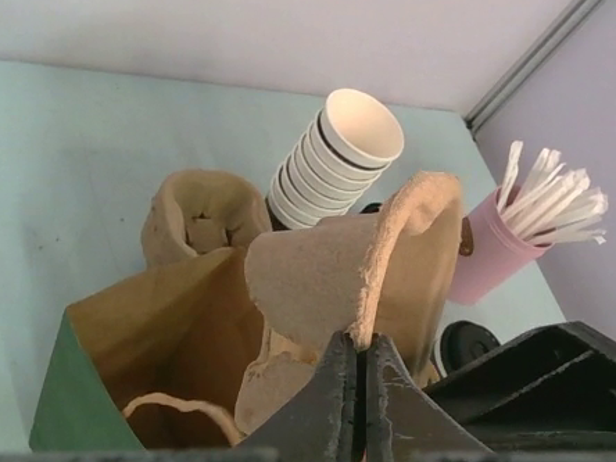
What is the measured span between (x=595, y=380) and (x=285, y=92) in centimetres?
79.2

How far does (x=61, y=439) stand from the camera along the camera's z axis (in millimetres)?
409

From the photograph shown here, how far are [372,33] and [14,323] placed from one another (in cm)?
60.2

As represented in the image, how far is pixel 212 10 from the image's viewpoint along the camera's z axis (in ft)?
2.484

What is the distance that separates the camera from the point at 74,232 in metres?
0.643

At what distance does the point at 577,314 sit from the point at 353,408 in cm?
100.6

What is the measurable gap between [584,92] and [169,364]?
0.816 metres

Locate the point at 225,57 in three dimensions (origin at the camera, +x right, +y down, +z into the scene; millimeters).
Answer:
(-107, -231, 830)

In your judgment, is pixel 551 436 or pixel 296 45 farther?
pixel 296 45

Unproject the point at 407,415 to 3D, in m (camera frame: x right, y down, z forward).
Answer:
(0.015, 0.028, 0.086)

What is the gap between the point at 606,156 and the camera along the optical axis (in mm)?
931

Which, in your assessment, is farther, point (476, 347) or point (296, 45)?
point (296, 45)

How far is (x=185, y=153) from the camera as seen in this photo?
0.767 meters

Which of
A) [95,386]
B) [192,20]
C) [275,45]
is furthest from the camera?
[275,45]

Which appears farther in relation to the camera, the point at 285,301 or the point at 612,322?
the point at 612,322

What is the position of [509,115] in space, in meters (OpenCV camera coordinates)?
(0.377, -0.214, 1.091)

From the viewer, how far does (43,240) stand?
62.4 cm

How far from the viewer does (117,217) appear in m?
0.674

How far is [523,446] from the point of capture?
0.546 ft

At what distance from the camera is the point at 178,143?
770 millimetres

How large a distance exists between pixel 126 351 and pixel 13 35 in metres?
0.459

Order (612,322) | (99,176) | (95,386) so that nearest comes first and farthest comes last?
(95,386), (99,176), (612,322)

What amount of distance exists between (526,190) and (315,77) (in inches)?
14.18
